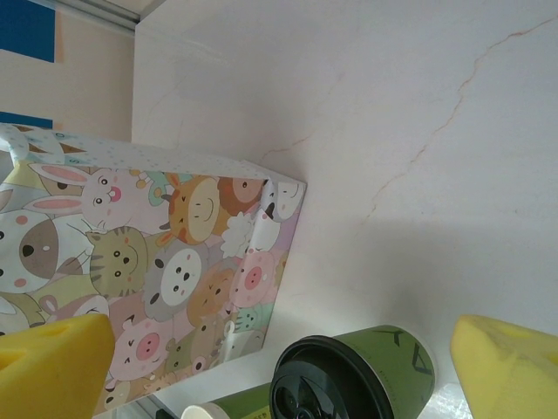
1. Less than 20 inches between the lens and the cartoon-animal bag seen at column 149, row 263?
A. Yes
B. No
A
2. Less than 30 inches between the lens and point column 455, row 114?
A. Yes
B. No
A
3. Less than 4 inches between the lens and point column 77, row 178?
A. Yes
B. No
B
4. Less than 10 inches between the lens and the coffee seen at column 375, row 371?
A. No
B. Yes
B
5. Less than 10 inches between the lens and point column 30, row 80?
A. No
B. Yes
A
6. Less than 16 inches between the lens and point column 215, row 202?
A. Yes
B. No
A
